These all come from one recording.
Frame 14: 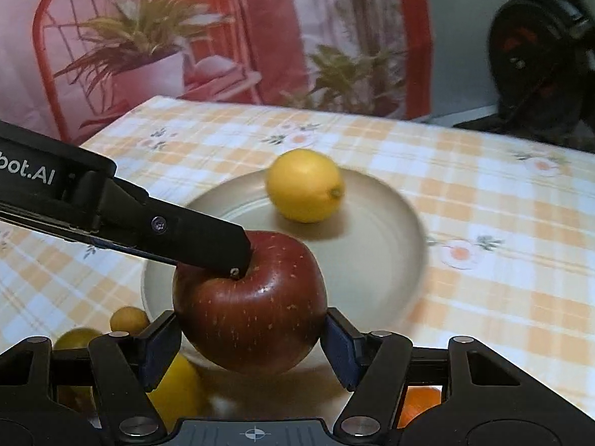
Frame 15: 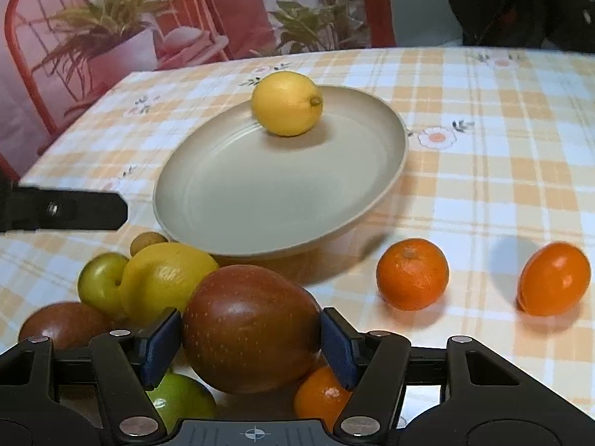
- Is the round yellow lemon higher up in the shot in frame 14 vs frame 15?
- No.
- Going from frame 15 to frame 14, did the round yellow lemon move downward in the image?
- Yes.
